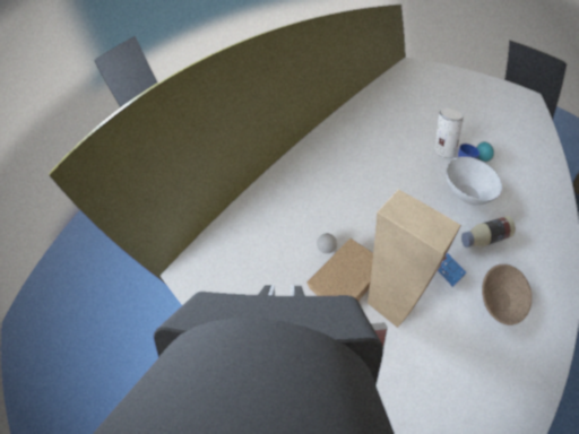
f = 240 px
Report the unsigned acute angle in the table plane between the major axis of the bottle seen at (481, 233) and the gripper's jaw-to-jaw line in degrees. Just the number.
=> 5
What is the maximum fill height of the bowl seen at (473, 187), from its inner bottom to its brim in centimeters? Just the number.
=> 5.4
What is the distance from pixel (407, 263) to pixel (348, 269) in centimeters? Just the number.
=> 19.2
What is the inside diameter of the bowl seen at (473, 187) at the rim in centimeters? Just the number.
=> 13.6
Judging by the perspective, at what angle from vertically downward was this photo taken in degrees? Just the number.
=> 42
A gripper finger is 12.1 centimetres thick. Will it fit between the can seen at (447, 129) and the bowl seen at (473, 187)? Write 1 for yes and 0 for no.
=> 0
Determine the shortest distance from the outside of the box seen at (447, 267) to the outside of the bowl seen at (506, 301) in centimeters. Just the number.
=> 3.4
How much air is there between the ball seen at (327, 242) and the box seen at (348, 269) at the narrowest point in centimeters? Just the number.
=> 1.3
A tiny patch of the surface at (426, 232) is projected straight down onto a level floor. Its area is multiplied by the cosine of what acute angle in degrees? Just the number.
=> 0
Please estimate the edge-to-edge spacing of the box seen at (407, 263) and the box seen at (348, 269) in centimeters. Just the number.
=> 1.5
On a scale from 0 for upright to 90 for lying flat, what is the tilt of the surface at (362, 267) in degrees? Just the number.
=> 90
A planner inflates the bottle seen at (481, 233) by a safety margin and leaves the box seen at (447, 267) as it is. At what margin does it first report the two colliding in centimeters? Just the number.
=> 4.3
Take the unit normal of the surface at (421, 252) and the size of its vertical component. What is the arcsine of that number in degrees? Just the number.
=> 0
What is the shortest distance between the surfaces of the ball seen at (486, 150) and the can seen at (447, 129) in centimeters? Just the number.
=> 5.6
